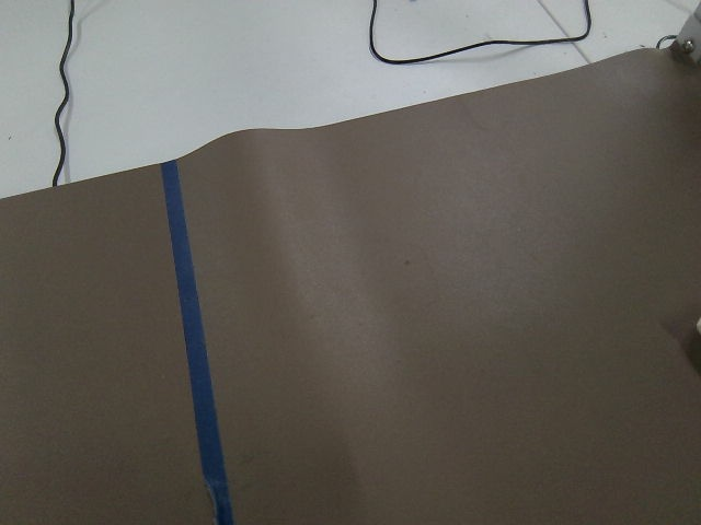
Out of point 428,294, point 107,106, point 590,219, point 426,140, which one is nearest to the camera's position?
point 428,294

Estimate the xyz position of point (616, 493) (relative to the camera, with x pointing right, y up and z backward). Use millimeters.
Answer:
(117, -101, -225)

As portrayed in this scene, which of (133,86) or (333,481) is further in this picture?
(133,86)

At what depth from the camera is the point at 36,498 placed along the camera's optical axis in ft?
0.748

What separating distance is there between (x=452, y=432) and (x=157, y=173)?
9.28 inches

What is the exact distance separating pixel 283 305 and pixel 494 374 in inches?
4.53

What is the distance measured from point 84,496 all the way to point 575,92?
0.379 metres

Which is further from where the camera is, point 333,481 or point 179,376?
point 179,376

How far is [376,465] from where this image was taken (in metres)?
0.233

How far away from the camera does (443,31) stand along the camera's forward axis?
1.834 ft

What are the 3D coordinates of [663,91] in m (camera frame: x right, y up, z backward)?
(0.218, 0.122, -0.355)

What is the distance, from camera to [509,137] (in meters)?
0.336

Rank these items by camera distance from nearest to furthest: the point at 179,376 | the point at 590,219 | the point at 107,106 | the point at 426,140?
the point at 179,376
the point at 590,219
the point at 426,140
the point at 107,106

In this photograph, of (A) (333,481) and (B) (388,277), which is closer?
(A) (333,481)

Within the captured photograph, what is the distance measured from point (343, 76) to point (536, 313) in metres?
0.354

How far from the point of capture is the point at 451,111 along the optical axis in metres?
0.349

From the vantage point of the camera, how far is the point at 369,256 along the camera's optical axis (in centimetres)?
29.1

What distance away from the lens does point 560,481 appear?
228 mm

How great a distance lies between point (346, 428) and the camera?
24.2 centimetres

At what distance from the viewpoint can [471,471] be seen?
231mm

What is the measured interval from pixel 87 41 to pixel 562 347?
1.884ft

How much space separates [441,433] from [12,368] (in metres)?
0.219

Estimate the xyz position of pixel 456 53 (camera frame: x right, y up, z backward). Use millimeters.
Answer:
(112, 226, -542)
